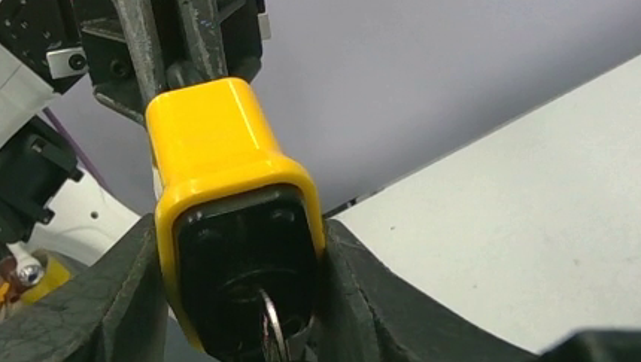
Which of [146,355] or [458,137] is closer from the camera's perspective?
[146,355]

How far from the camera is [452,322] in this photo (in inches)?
3.48

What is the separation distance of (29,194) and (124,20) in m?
0.387

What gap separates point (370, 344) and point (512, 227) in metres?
0.651

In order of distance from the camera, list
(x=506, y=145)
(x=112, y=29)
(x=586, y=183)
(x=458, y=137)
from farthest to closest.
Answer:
(x=458, y=137)
(x=506, y=145)
(x=586, y=183)
(x=112, y=29)

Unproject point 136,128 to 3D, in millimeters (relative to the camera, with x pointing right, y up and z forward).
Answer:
(-226, 64, 775)

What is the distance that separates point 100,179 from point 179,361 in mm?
248

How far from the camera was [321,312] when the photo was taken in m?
0.127

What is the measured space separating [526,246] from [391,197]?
19.4cm

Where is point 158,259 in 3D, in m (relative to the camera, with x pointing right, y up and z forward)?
(-0.030, -0.015, 0.120)

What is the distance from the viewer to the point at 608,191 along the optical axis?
67.6 cm

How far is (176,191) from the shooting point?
0.358 feet

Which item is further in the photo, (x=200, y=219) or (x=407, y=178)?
(x=407, y=178)

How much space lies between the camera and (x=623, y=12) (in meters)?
0.803

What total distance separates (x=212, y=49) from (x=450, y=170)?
67.1 cm

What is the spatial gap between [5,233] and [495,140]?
1.837 feet

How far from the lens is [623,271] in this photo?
0.609m

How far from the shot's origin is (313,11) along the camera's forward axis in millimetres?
727

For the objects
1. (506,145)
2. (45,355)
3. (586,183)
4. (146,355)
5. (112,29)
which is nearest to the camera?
(45,355)

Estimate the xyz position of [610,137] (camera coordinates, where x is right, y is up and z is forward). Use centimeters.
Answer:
(30.8, 4.7, 72.3)

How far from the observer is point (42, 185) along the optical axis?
0.504 metres

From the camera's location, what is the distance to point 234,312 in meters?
0.117

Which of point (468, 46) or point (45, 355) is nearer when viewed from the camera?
point (45, 355)
